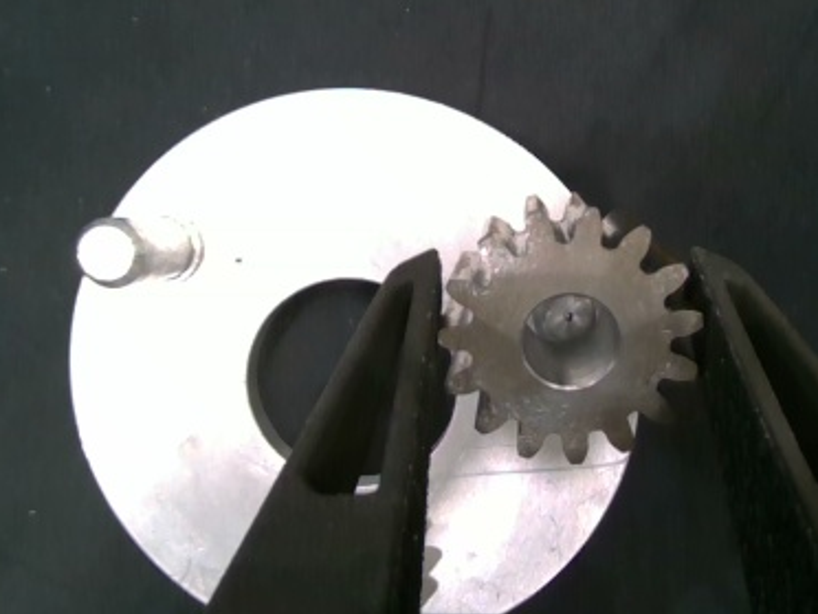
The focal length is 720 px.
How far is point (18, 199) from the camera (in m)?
0.17
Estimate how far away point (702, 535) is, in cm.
18.0
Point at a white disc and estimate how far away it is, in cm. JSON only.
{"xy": [337, 181], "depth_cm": 16.4}
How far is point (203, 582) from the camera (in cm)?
17.7
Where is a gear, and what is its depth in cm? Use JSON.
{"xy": [561, 329], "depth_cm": 11.7}
